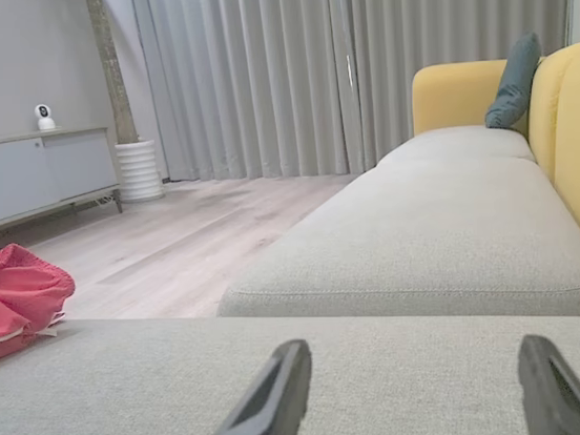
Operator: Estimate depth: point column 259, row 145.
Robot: 4.20 metres
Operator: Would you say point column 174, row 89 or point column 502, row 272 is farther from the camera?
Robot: point column 174, row 89
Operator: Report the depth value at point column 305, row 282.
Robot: 0.72 metres
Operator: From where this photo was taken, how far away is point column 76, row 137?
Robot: 3.15 metres
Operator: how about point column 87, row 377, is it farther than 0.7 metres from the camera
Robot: no
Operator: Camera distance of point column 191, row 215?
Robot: 3.10 metres
